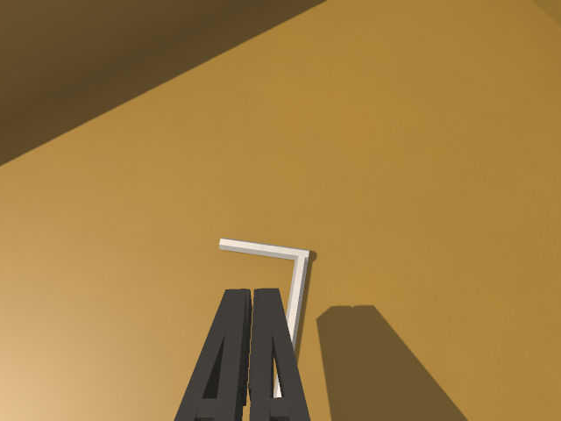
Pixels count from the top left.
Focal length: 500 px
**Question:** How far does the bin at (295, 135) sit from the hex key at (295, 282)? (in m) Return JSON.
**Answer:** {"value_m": 0.051}

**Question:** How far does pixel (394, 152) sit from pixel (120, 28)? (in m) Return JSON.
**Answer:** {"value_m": 0.098}

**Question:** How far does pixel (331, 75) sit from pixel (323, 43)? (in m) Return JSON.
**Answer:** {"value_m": 0.015}

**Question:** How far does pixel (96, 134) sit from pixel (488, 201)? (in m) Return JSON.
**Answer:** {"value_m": 0.128}

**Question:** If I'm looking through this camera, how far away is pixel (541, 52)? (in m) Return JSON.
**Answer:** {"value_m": 0.172}

